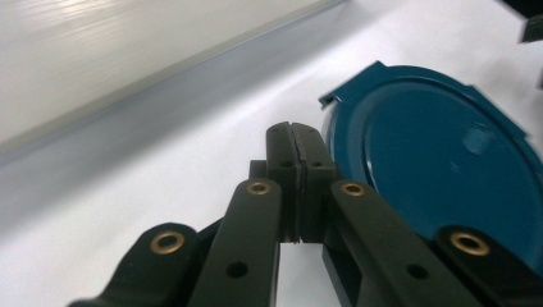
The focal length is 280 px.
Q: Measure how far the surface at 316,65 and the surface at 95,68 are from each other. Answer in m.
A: 0.181 m
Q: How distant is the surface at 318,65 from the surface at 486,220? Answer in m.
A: 0.183 m
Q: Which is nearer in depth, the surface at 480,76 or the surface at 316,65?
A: The surface at 316,65
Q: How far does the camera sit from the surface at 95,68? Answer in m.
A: 0.191 m
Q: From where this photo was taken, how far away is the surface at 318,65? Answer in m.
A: 0.263 m
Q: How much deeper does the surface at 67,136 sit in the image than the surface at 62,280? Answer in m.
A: 0.033 m
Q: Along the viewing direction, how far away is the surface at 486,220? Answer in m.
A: 0.135 m
